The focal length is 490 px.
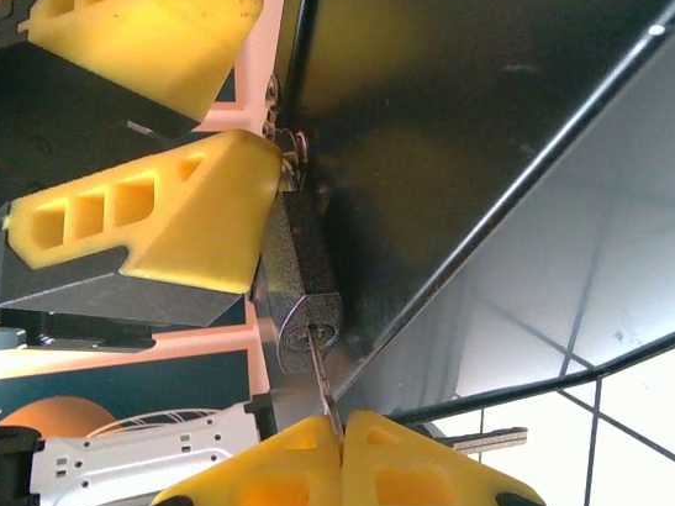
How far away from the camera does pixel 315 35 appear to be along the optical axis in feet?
0.341

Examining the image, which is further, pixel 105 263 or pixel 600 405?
pixel 600 405

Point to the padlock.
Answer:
(302, 284)

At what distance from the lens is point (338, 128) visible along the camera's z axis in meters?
0.097

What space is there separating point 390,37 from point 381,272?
0.037 m

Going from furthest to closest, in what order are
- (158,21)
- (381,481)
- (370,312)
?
(158,21) > (370,312) > (381,481)

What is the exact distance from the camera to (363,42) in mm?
83

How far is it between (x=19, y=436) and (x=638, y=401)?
0.472m

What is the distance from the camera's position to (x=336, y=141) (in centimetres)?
9.9

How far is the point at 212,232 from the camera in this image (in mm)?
107

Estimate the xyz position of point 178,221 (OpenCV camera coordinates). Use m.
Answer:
(-0.033, -0.007, 0.101)

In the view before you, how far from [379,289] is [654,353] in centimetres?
20.1

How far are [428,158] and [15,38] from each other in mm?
125

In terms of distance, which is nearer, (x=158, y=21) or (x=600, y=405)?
(x=158, y=21)

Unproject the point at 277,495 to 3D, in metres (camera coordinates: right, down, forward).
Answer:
(-0.009, 0.036, 0.071)

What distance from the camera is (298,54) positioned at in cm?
11.5

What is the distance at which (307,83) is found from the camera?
111 mm

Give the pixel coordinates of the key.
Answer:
[322,386]

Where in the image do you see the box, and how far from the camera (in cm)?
(453, 121), 6.1 cm

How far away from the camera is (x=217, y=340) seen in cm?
78.2
